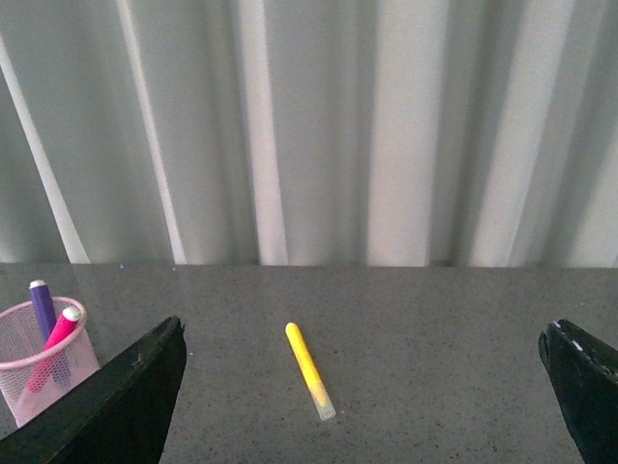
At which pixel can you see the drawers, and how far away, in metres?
Drawers not found.
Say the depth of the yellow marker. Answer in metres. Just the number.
0.456
